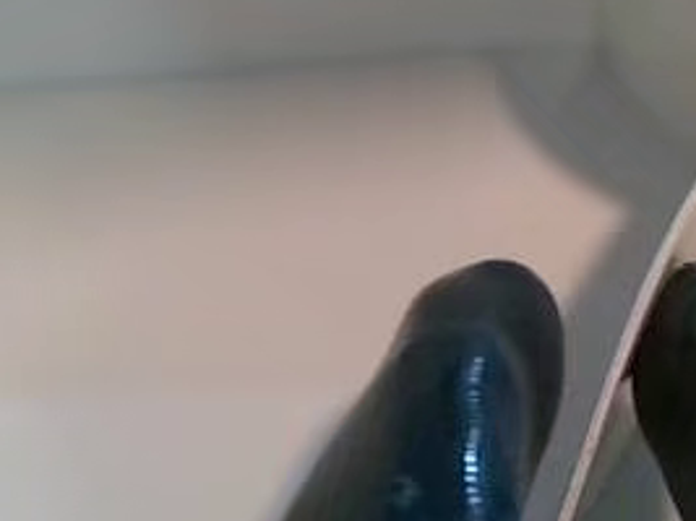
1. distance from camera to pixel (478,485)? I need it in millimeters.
65mm
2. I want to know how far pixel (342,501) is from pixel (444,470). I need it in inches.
0.3in
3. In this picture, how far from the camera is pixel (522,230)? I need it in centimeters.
13.4cm
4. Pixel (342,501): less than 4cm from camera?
no
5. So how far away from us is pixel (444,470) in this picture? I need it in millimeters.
65mm
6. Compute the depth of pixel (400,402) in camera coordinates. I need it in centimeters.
7.1cm
